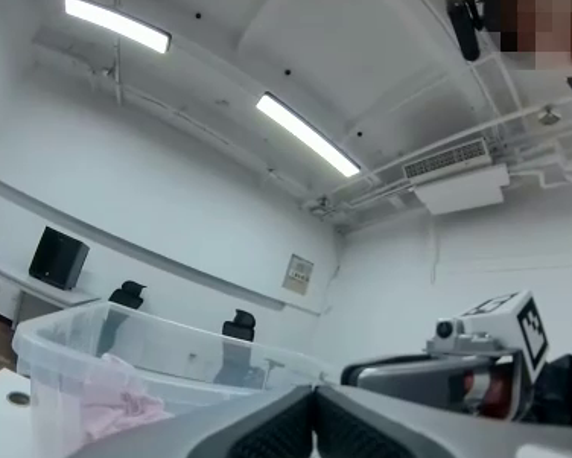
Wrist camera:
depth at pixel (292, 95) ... 238.2cm.
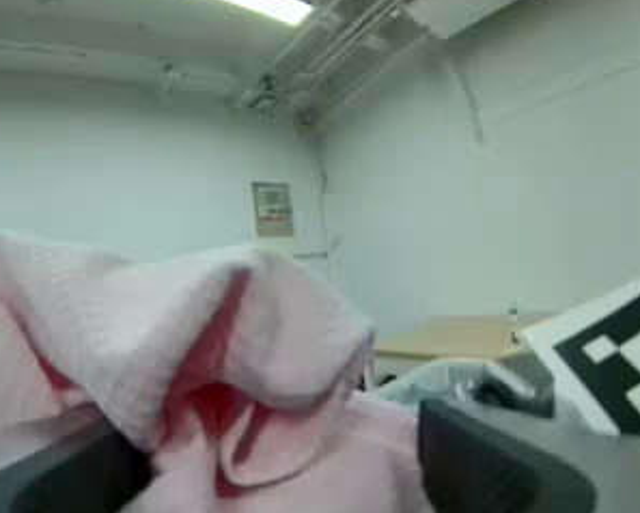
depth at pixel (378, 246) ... 300.8cm.
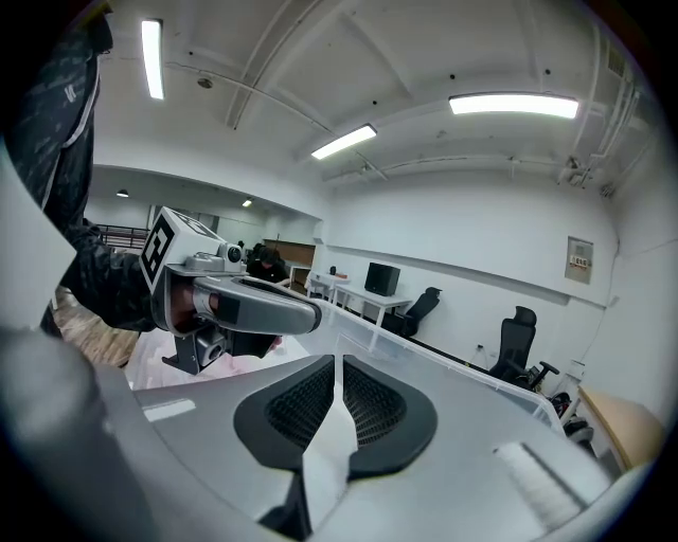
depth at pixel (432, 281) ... 241.4cm.
